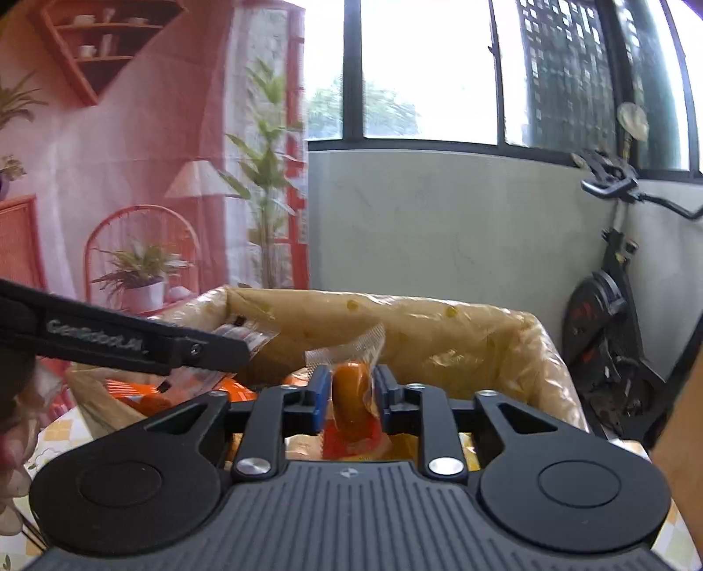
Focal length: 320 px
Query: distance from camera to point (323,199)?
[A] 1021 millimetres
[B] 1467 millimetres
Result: [B]
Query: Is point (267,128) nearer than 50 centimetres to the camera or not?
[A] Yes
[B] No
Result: [B]
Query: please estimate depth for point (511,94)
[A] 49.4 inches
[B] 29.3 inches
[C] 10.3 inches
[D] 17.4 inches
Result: [A]
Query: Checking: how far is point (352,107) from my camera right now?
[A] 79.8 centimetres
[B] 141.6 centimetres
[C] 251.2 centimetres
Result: [B]
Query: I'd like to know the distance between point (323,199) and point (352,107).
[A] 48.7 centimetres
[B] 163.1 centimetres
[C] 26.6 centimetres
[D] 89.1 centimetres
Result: [A]
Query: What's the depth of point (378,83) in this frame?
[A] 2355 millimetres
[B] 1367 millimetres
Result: [B]
